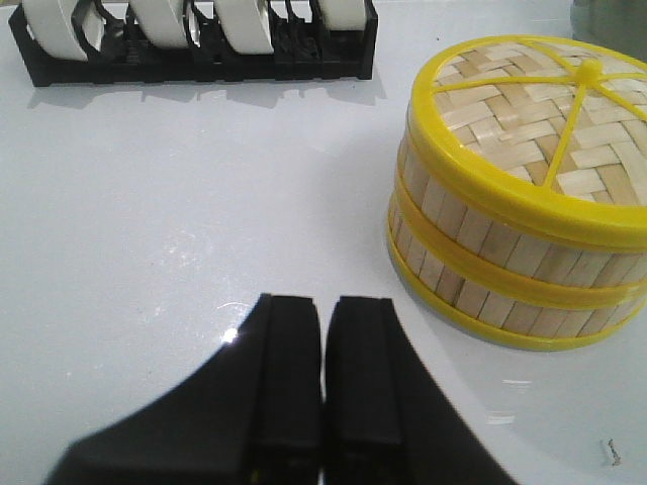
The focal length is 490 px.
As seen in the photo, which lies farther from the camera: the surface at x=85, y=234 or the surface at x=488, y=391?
surface at x=85, y=234

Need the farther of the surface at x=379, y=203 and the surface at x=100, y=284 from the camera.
surface at x=379, y=203

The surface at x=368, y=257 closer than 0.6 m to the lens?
yep

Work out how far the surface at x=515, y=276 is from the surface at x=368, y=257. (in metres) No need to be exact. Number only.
0.14

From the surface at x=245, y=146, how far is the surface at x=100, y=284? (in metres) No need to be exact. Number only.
0.21

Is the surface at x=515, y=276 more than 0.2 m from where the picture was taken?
yep

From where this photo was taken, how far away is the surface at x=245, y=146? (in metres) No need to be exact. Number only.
0.53

